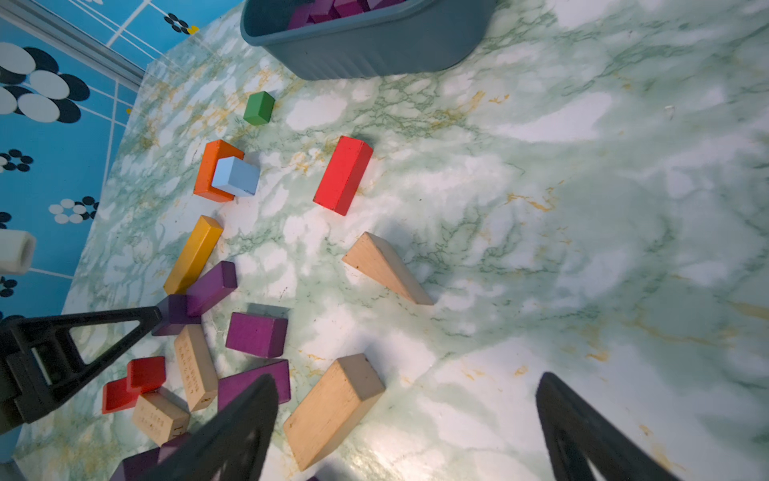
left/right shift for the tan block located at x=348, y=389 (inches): left: 1.2
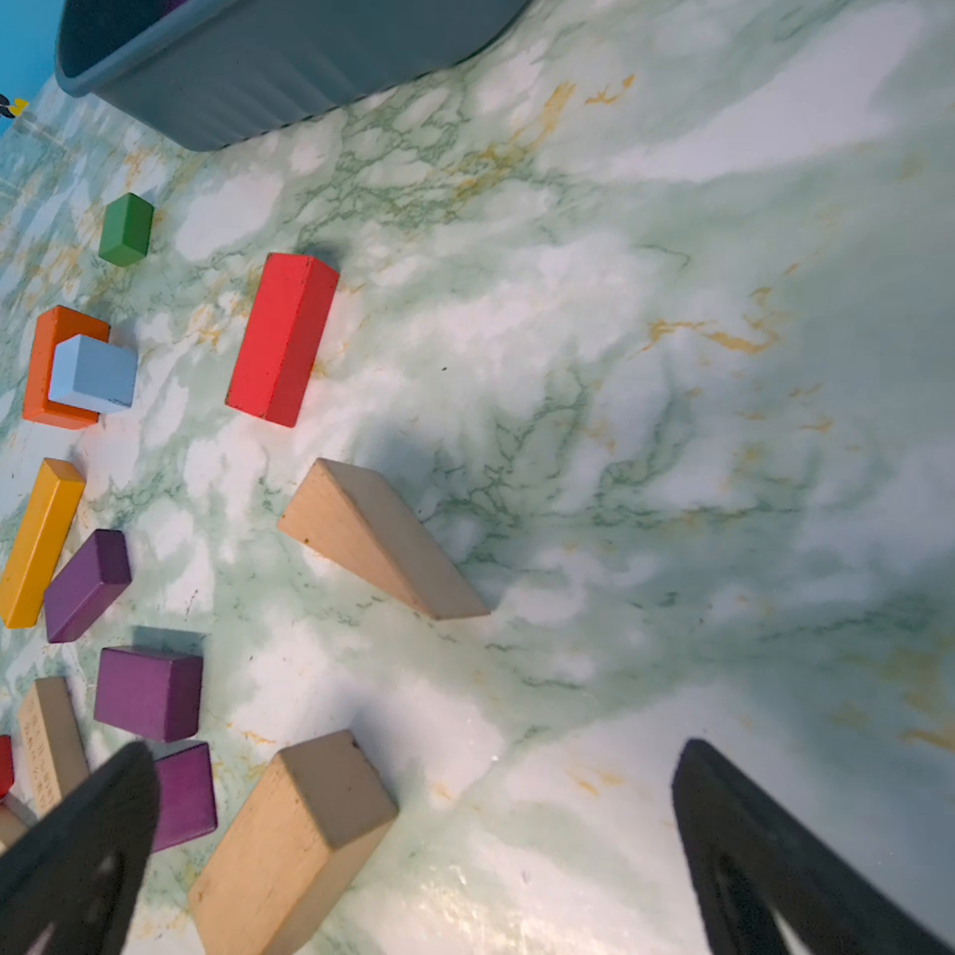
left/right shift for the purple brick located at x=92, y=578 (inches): left: 5.9
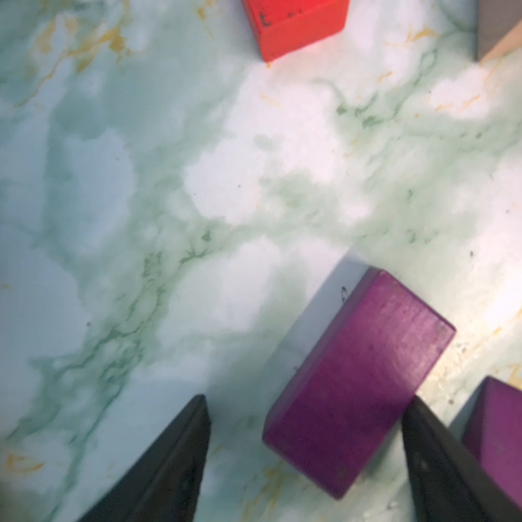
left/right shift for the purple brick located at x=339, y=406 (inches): right: 0.5
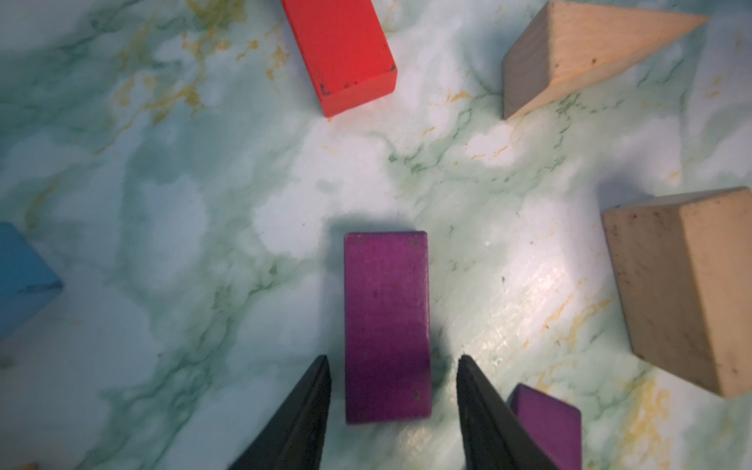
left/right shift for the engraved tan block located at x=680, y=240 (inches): right: 3.8
